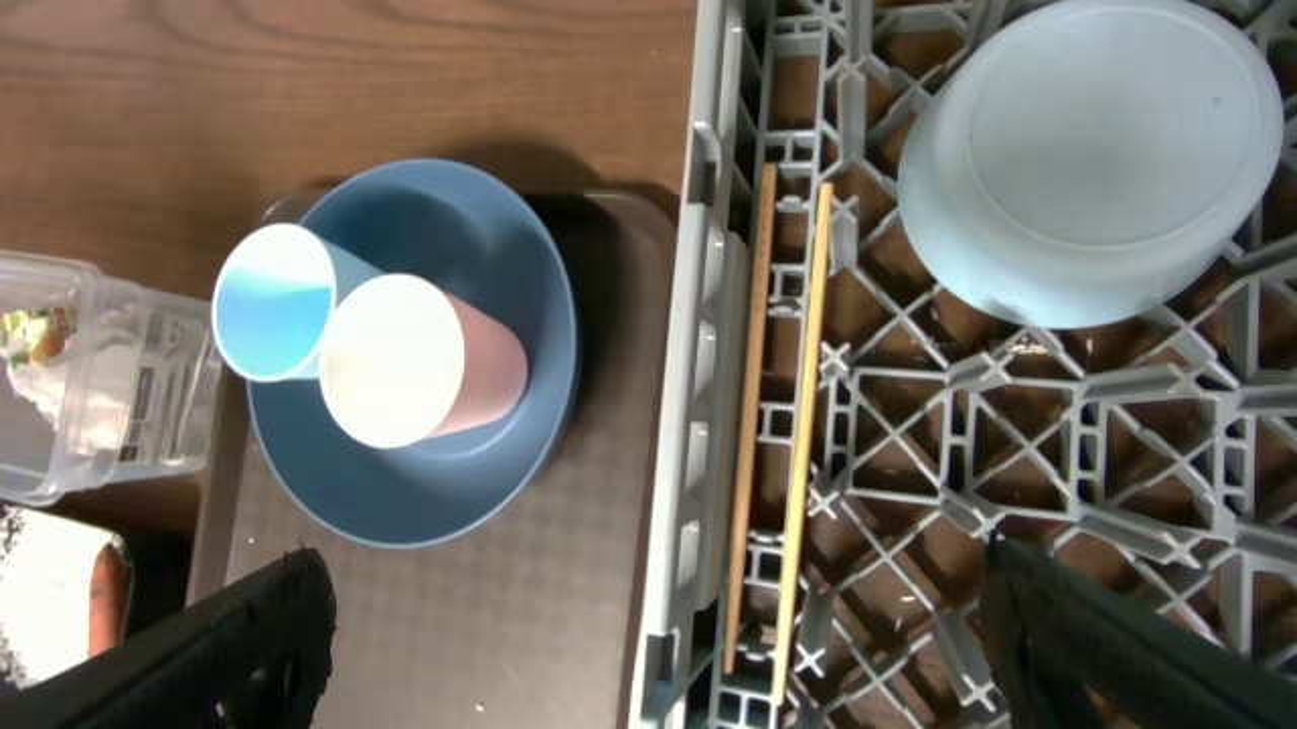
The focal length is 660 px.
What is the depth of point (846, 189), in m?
0.317
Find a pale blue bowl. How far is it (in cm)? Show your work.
Location: (1095, 150)
Opposite edges: (970, 57), (1213, 259)
Apparent size = √((1213 - 970)² + (259 - 57)²) = 316 px
Real size ≈ 10.1 cm
Depth = focal length · real size / apparent size = 660 · 10.1 / 316 = 21.1 cm
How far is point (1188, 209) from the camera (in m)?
0.202
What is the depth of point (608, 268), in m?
0.360
